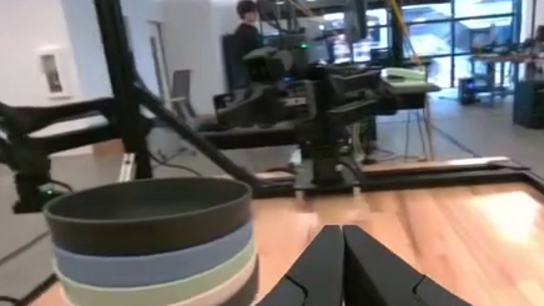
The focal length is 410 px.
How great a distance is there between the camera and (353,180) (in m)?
0.763

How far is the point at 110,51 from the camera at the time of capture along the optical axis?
75.5cm

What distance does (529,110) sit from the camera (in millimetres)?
4089

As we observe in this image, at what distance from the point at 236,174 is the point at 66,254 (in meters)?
0.540

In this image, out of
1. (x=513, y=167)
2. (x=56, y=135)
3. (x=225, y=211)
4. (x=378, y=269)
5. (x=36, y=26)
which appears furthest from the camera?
(x=36, y=26)

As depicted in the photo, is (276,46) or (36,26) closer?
(276,46)

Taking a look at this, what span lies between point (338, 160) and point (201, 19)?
5494 mm

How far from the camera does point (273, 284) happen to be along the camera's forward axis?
47.5cm

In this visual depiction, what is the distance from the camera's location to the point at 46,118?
2.898 feet

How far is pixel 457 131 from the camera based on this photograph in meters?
4.269

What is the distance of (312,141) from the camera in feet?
2.484

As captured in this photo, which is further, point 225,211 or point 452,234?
point 452,234

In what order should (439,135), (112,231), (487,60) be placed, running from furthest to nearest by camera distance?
(487,60) → (439,135) → (112,231)

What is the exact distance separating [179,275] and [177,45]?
5.959 metres

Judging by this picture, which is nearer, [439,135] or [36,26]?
[439,135]

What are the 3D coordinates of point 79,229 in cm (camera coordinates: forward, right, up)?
(25.5, -11.7, -4.7)

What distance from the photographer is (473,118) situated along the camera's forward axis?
4804mm

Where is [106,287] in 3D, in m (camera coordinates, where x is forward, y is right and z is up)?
(0.257, -0.102, -0.084)

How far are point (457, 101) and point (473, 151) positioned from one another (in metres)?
1.903

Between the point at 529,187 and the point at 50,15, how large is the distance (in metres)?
5.816

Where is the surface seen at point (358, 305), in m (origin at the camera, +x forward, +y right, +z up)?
(0.082, 0.018, -0.032)

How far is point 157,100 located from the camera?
0.788 metres

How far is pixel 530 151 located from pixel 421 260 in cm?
355.0
